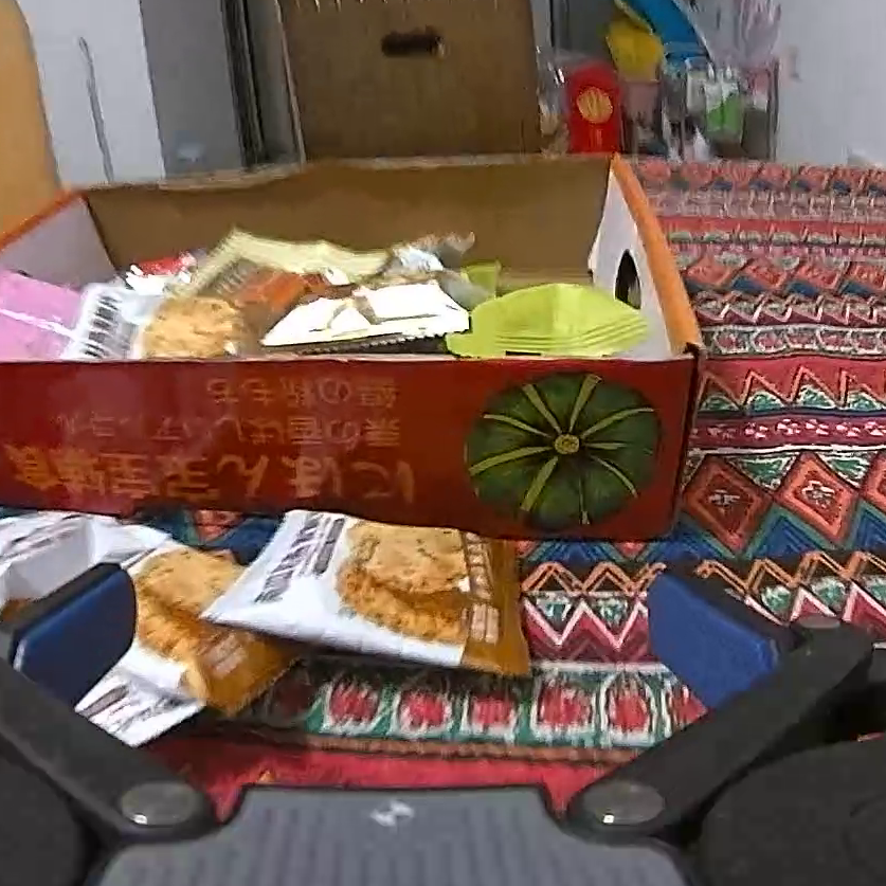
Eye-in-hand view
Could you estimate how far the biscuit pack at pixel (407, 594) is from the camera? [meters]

0.209

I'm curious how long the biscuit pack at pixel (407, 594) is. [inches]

3.2

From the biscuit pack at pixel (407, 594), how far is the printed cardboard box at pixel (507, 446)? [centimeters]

5.4

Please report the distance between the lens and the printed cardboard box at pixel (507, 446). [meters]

0.232

